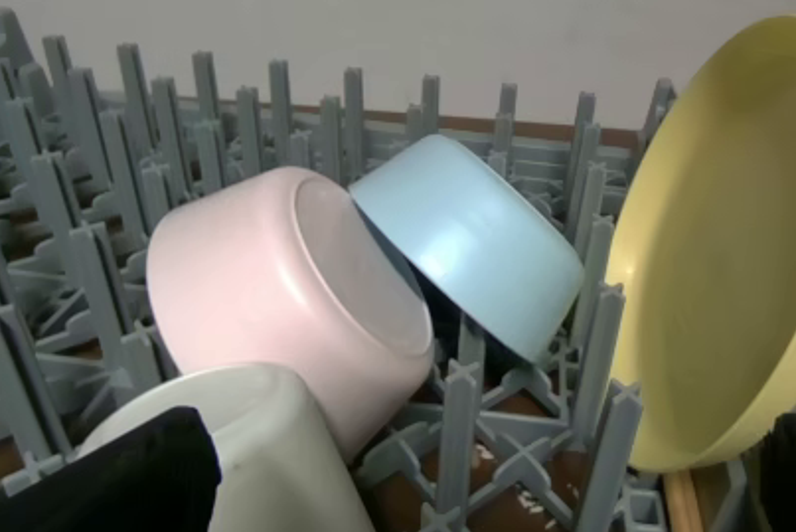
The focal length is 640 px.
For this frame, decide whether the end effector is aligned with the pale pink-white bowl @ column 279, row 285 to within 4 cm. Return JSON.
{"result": false}
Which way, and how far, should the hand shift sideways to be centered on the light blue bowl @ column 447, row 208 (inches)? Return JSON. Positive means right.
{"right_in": -0.6}
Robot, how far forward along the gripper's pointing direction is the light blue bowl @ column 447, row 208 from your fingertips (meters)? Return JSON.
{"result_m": 0.155}
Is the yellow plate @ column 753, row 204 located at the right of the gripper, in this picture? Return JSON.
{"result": true}
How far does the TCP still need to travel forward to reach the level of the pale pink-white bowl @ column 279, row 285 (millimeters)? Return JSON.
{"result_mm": 101}
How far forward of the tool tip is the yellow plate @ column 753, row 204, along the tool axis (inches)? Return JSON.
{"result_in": 6.9}
